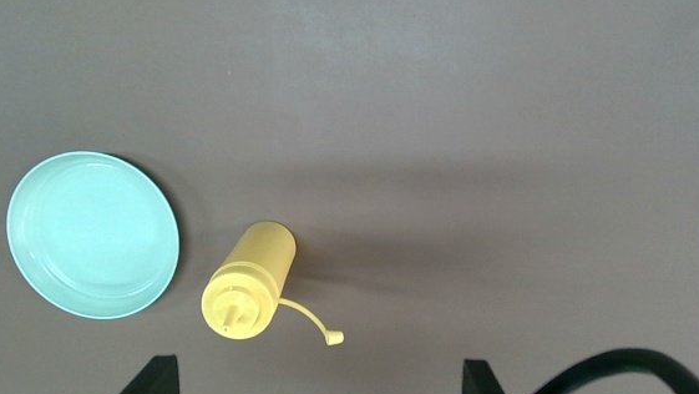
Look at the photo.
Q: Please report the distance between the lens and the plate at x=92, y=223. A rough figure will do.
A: Its depth is about 56cm.
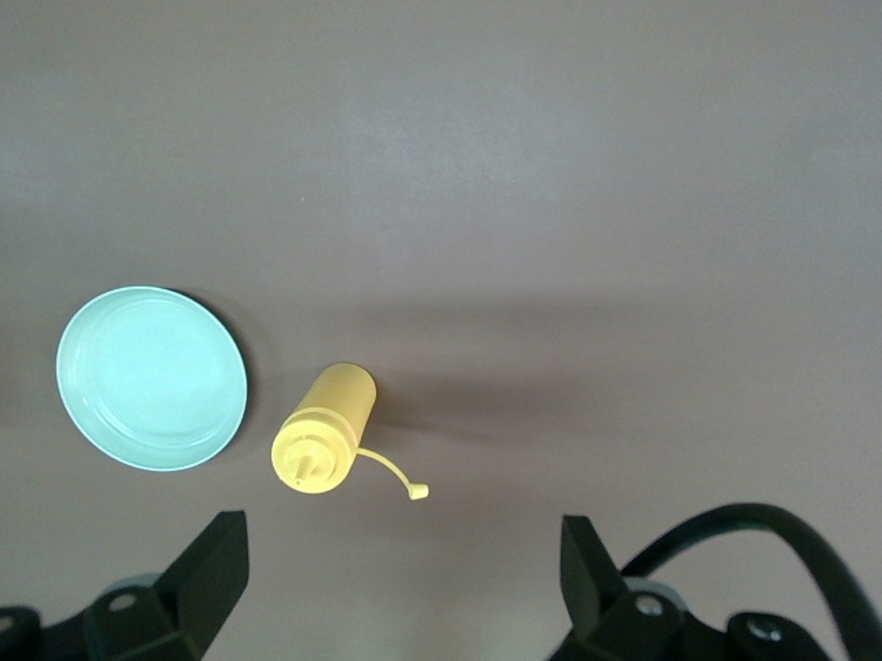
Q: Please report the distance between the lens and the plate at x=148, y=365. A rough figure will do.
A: Its depth is about 56cm.
